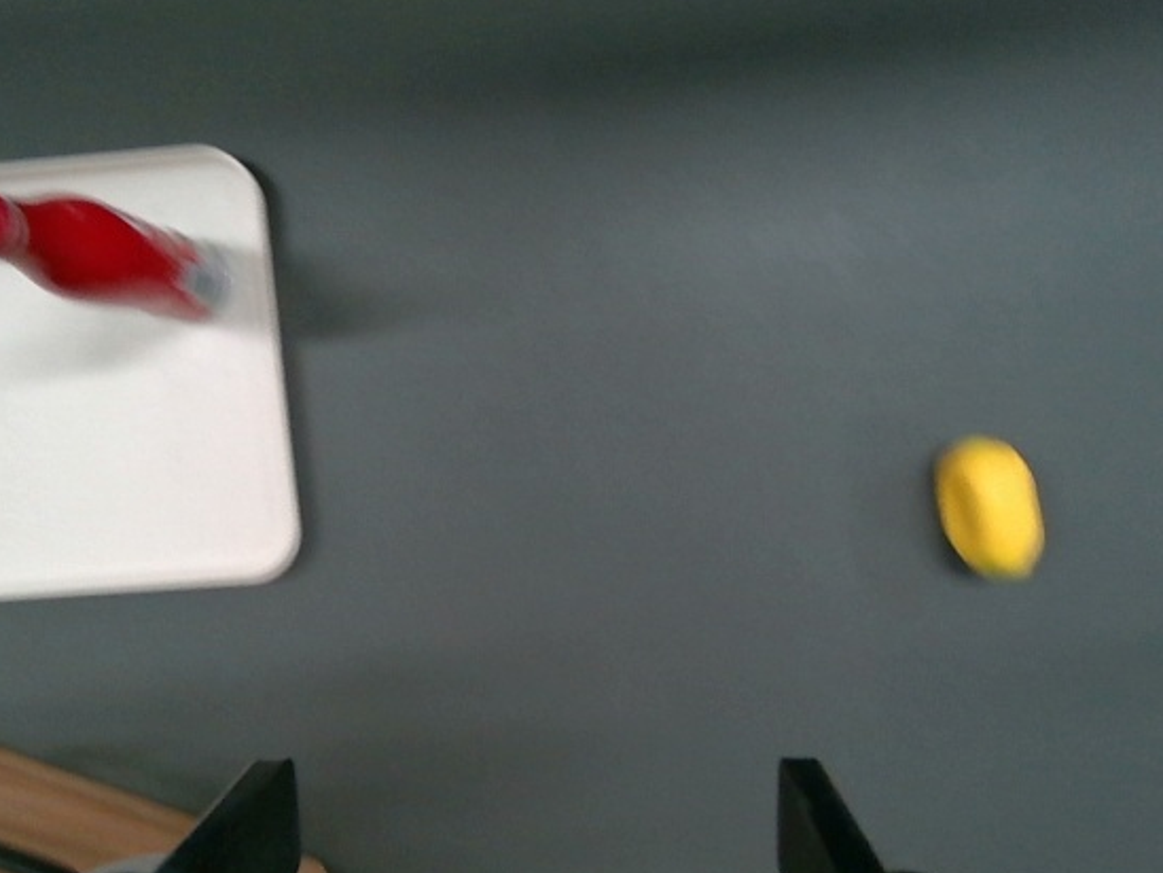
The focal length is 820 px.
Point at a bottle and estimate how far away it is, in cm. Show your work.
Location: (87, 251)
Edges: (56, 290), (86, 200)
Size in the image = √((86 - 56)² + (290 - 200)²) = 95 px
Physical size ≈ 4.5 cm
Depth = focal length · physical size / size in the image = 820 · 4.5 / 95 = 38.8 cm
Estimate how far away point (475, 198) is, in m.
0.502
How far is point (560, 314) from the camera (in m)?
0.509
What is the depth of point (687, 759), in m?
0.535
